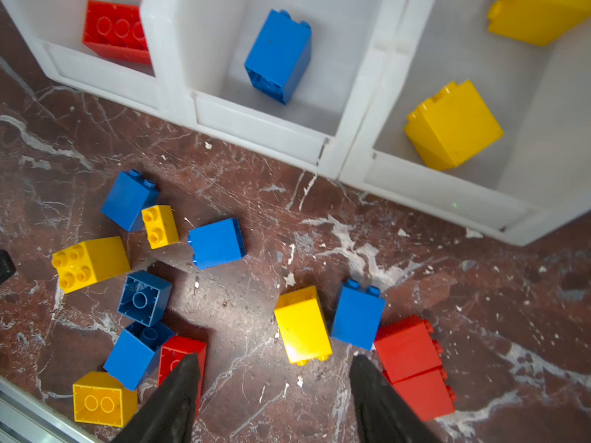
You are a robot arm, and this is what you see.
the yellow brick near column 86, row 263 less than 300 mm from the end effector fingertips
Yes.

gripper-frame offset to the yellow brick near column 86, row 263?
146 mm left; 26 mm down; 96 mm forward.

